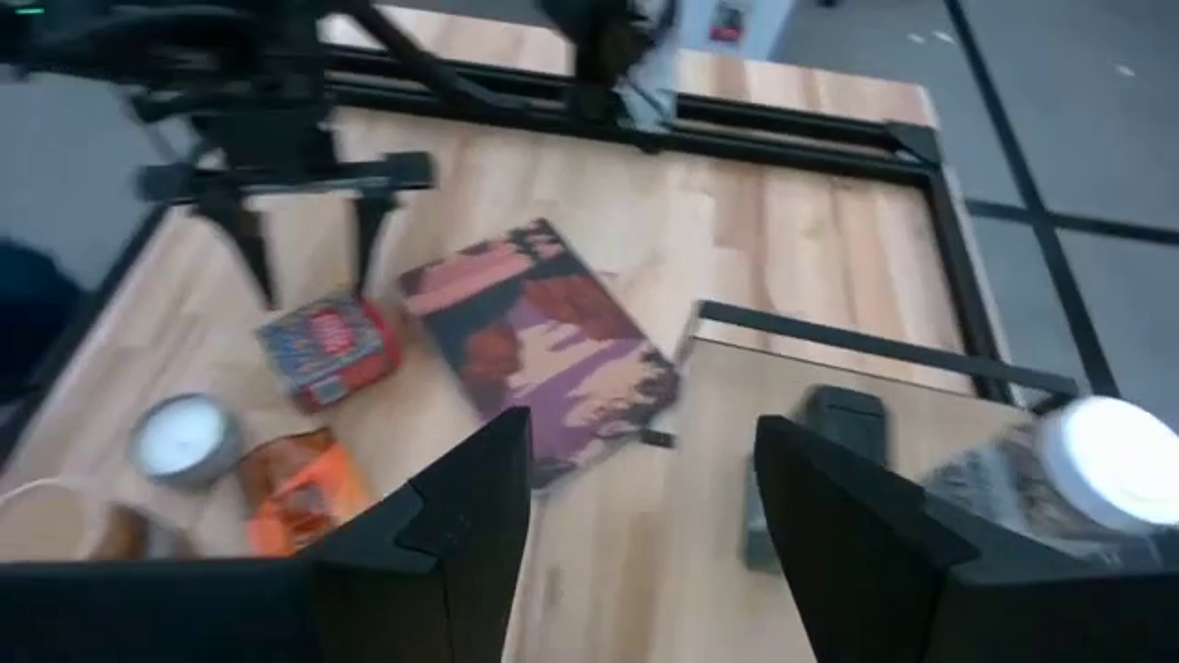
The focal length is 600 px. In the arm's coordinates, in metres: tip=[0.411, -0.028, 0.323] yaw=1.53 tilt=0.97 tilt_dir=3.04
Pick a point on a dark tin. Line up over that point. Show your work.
Dark tin: at (844, 420)
Spot straight below the gripper: (563, 659)
Offset right in the picture ~ 0.092 m
Offset up in the picture ~ 0.055 m
Picture right, in the arm's axes = (cos(yaw), sin(yaw)) = (cos(1.53), sin(1.53)) = (0.041, 0.999)
Picture up, in the arm's axes = (-sin(yaw), cos(yaw)) = (-0.999, 0.041)
Move = offset right * picture right + offset up * picture up = 0.092 * (0.041, 0.999) + 0.055 * (-0.999, 0.041) = (-0.051, 0.094) m
Target = tip + move = (0.411, -0.028) + (-0.051, 0.094) = (0.360, 0.066) m
Distance to move = sqrt((-0.051)**2 + 0.094**2) = 0.107 m
Lined up before moving (within 0.02 m)? 0.107 >= 0.02, so no
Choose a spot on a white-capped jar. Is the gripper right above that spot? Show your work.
White-capped jar: at (1098, 459)
Spot straight below the gripper: (563, 659)
Offset right in the picture ~ 0.165 m
Offset up in the picture ~ 0.032 m
Picture right, in the arm's axes = (cos(yaw), sin(yaw)) = (cos(1.53), sin(1.53)) = (0.041, 0.999)
Picture up, in the arm's axes = (-sin(yaw), cos(yaw)) = (-0.999, 0.041)
Move = offset right * picture right + offset up * picture up = 0.165 * (0.041, 0.999) + 0.032 * (-0.999, 0.041) = (-0.025, 0.166) m
Target = tip + move = (0.411, -0.028) + (-0.025, 0.166) = (0.386, 0.138) m
Distance to move = sqrt((-0.025)**2 + 0.166**2) = 0.168 m
Lined up (within 0.02 m)? 0.168 >= 0.02, so no
